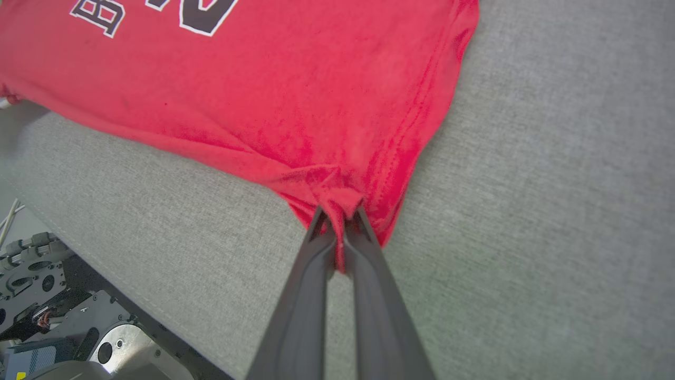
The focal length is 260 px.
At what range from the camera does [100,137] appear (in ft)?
0.53

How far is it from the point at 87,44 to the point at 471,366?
31.0 cm

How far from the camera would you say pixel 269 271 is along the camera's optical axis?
4.93 inches

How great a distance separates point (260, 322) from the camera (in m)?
0.12

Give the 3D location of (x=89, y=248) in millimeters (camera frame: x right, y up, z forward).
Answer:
(-151, -38, 154)

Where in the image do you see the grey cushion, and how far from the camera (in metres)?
(553, 184), 0.113 metres

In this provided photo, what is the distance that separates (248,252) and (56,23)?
257 millimetres

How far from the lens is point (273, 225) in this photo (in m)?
0.13

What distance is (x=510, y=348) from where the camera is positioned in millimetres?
102

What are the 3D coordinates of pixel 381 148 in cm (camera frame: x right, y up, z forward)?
(2.2, 1.8, 12.4)

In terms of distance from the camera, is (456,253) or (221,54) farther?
(221,54)

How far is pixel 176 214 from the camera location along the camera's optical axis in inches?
5.56

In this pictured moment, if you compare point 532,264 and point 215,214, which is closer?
point 532,264

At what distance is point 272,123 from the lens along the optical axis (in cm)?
14.0

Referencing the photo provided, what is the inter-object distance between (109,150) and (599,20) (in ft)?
0.96

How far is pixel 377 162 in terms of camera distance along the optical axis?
0.12 metres

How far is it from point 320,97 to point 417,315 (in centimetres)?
11.5
